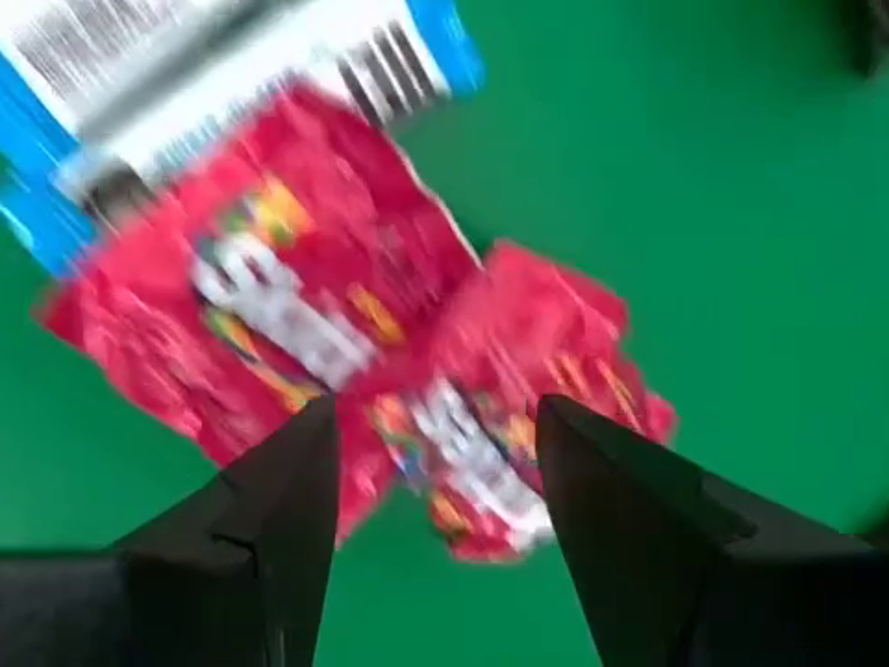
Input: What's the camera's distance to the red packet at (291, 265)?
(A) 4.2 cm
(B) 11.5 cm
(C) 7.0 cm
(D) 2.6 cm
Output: (B) 11.5 cm
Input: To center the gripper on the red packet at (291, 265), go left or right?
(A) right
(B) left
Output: (B) left
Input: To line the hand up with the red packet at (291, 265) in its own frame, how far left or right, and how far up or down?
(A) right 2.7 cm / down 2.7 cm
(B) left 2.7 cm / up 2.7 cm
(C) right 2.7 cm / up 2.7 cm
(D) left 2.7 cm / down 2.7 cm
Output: (B) left 2.7 cm / up 2.7 cm
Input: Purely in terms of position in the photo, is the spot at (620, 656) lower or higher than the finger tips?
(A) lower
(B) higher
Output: (A) lower
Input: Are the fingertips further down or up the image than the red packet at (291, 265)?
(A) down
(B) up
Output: (A) down
